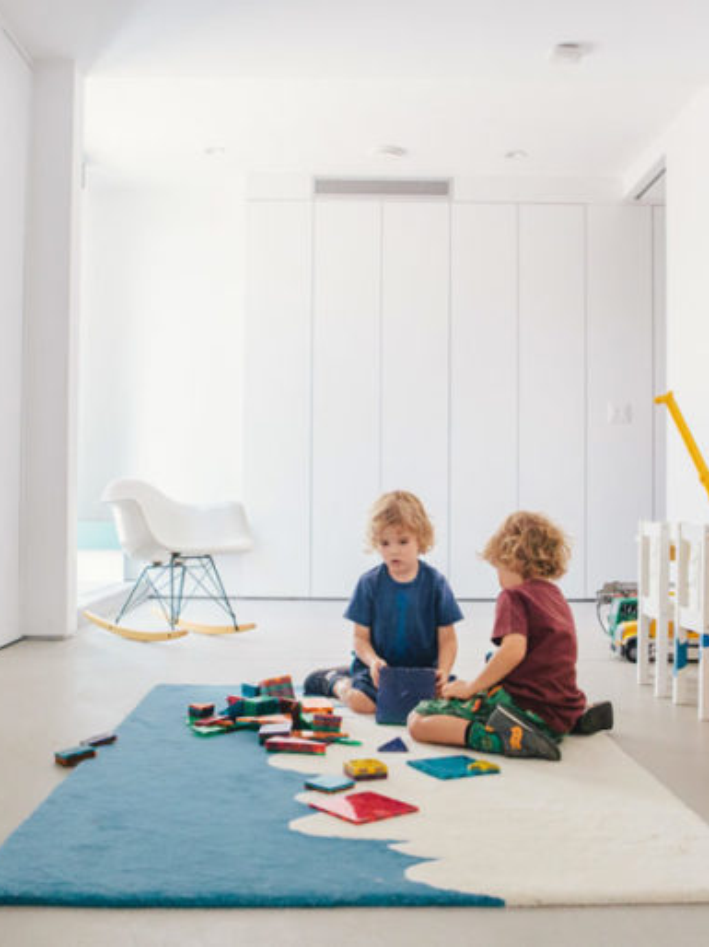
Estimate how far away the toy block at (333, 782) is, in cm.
210.0
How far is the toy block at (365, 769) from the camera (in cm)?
218.1
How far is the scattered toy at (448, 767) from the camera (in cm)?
228.1
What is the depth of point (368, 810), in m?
1.951
